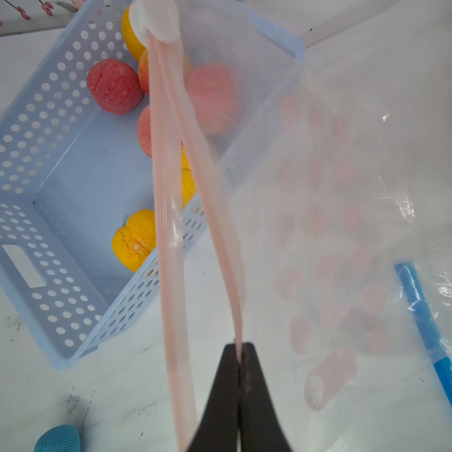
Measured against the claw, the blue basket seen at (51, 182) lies left.
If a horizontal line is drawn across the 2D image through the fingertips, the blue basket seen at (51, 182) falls above it.
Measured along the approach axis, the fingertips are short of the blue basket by 27.0 centimeters.
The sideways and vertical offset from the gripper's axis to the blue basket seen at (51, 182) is 26.2 centimeters left and 3.0 centimeters down.
